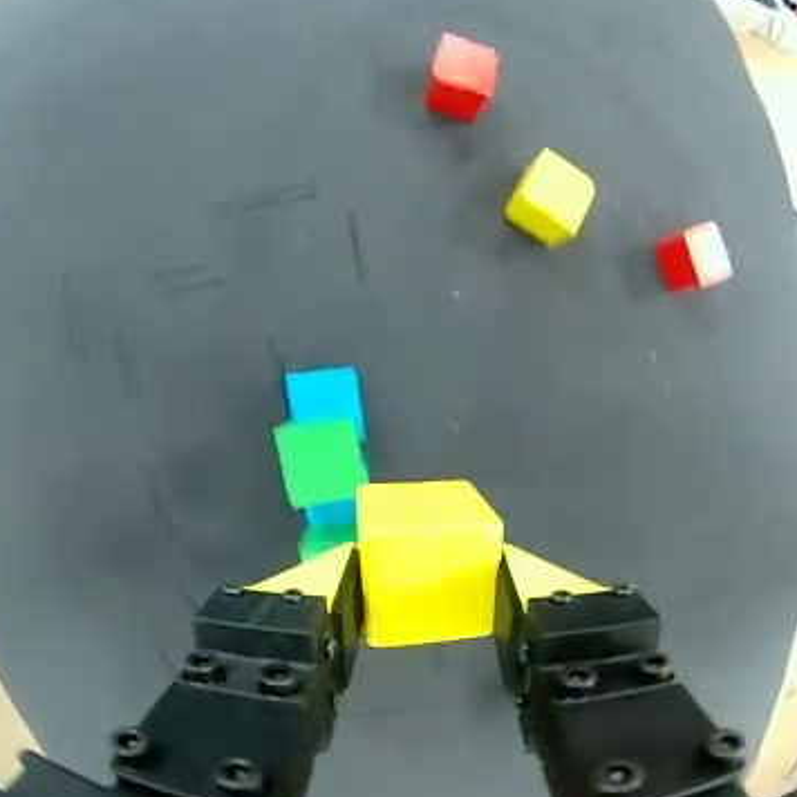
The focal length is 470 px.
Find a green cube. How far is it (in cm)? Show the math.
Location: (323, 464)
Edge pixels: (314, 425), (330, 502)
Apparent span = sqrt((330 - 314)^2 + (502 - 425)^2) = 79 px
Real span: about 3.0 cm
Depth = focal length * real span / apparent span = 470 * 3.0 / 79 = 17.8 cm
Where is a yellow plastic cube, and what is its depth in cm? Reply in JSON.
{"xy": [433, 536], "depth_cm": 9.3}
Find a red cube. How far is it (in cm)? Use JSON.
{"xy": [466, 66], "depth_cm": 20.4}
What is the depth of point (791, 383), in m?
0.28
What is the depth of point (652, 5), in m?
0.26
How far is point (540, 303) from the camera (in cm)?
24.3
